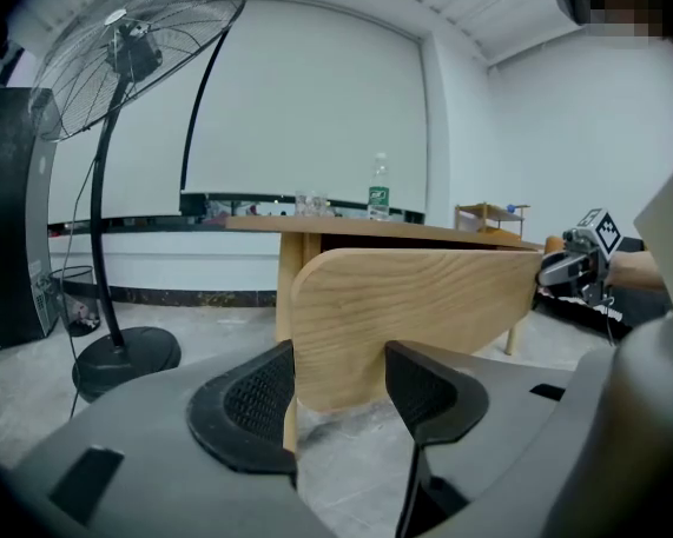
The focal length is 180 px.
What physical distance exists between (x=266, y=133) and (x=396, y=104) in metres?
1.035

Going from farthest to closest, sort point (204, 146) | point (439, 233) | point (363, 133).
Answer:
point (363, 133), point (204, 146), point (439, 233)

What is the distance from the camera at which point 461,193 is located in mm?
1164

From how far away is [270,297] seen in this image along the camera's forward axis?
0.921 metres

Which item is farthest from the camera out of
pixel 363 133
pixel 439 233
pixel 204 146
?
pixel 363 133

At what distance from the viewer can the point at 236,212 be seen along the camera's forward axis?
1.021m

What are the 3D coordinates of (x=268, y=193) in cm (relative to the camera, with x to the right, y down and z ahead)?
(-40.5, -44.2, 95.8)

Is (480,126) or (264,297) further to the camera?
(480,126)

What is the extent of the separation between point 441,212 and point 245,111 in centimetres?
153.2

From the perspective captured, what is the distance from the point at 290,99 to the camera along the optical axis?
832 millimetres

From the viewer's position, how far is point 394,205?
123.1 cm

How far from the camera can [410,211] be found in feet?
4.311

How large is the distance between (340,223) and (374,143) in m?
1.269

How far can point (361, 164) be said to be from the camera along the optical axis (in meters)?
1.082

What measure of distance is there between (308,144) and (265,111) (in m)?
0.348

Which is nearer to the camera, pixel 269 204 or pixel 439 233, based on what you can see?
pixel 439 233

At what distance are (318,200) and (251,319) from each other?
25.30 inches

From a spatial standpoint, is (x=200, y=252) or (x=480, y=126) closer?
(x=200, y=252)

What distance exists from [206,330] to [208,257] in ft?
1.172

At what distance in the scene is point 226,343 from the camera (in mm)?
593

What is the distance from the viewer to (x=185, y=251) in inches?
29.06

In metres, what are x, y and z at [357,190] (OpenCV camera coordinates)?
(0.143, -0.529, 1.120)

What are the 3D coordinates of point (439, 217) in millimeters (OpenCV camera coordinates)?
(804, -398, 1246)
